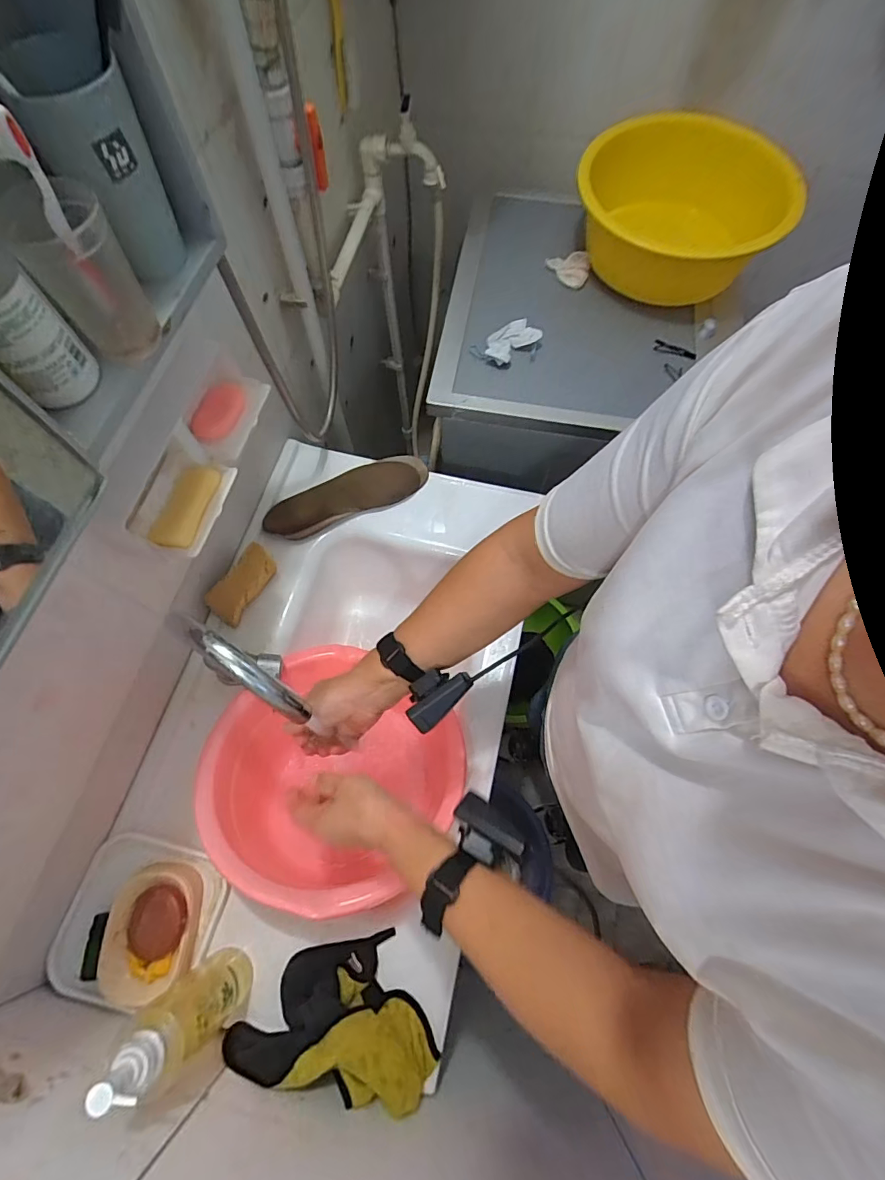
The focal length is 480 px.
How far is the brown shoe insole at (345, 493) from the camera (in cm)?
80.1
